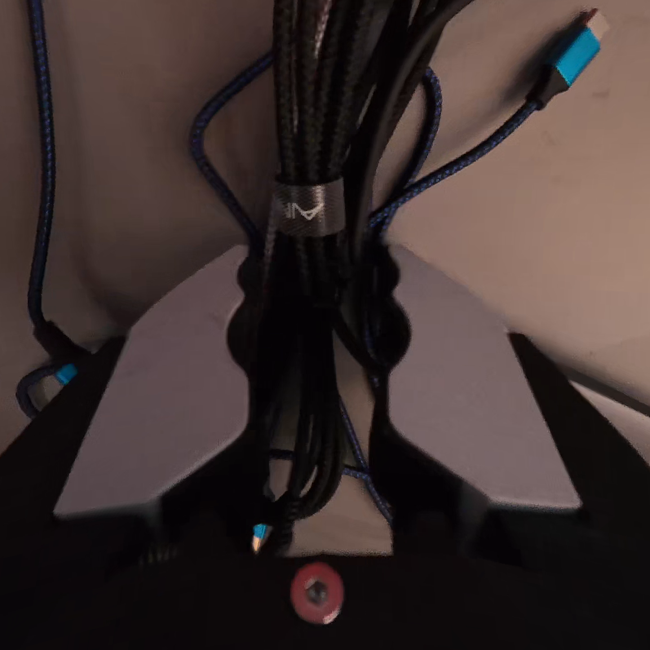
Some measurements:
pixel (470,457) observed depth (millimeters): 71
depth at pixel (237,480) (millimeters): 75
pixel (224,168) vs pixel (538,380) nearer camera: pixel (538,380)
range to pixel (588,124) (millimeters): 130
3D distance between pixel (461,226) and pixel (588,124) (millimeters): 47
